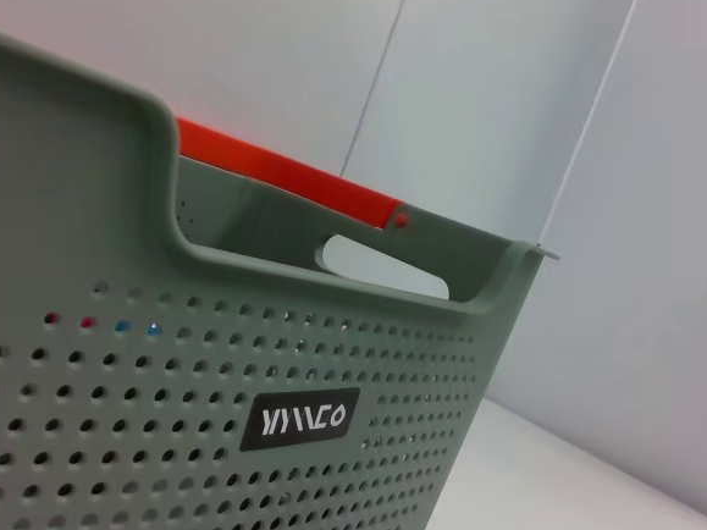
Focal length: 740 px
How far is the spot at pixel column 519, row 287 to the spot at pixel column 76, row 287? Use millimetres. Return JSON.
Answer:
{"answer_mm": 235}
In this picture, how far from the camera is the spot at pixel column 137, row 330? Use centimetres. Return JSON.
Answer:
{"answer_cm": 21.4}
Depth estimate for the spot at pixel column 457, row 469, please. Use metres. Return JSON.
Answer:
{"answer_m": 0.626}
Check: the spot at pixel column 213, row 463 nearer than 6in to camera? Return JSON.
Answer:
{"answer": false}
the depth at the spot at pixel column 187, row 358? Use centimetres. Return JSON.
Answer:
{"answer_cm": 23.0}
